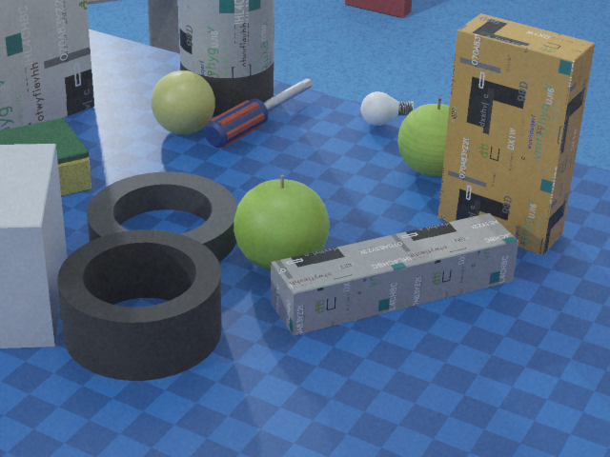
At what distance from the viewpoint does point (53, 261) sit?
812 mm

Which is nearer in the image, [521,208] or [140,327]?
[140,327]

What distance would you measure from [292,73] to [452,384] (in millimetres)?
2286

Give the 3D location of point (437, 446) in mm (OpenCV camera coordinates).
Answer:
(82, 135, 733)

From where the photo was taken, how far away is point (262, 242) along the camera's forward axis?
850mm

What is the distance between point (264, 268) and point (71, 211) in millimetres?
182

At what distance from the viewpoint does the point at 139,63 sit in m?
1.189

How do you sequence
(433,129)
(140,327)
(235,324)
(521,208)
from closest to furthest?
(140,327) < (235,324) < (521,208) < (433,129)

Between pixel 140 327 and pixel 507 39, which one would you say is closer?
pixel 140 327

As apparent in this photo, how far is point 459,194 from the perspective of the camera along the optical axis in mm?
932

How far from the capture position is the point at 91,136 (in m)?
1.057

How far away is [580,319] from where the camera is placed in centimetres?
84.6

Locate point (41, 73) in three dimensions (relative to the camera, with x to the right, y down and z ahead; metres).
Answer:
(-0.233, -0.137, 1.047)

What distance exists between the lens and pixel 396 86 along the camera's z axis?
296.5 cm

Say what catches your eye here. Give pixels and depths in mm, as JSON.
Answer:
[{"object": "ball", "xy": [183, 102], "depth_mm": 1027}, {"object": "screwdriver", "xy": [247, 116], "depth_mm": 1051}]

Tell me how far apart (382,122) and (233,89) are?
13.9 centimetres

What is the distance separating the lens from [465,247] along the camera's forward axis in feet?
2.802

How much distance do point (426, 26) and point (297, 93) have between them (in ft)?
7.373
